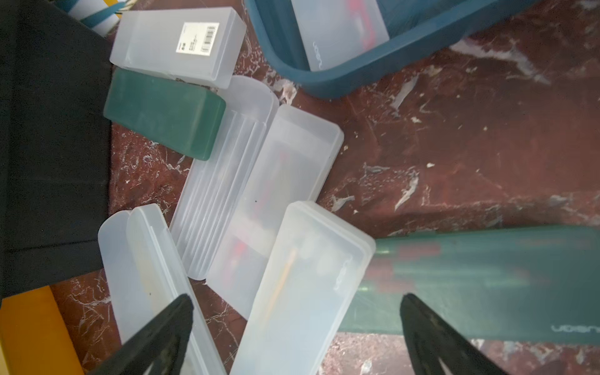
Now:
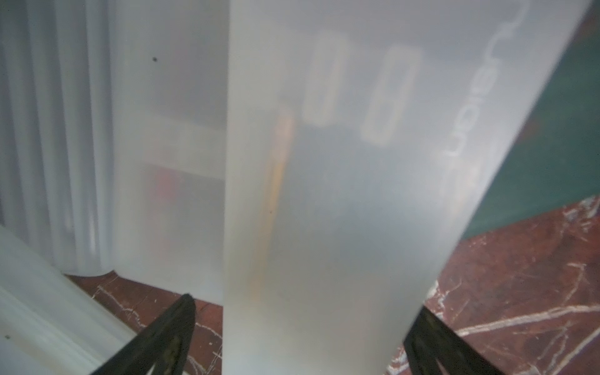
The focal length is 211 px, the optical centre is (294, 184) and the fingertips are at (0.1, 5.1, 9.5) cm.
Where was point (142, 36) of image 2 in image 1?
[254, 191]
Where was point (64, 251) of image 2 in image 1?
[185, 263]
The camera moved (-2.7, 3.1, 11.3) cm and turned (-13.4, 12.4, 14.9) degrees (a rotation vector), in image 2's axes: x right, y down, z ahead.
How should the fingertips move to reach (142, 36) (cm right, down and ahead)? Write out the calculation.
In image 1: (254, 191)
Lens distortion: small, but non-square pixels can throw off triangulation
Depth ~ 8.6 cm
Right of the camera ~ -6.2 cm
Down from the camera ~ -5.7 cm
Offset = (right, down, depth) - fingertips = (-6.2, -5.7, 8.6) - (0.1, 5.1, 9.5) = (-6.3, -10.8, -0.9) cm
If I closed now, would that point be between the fingertips? no
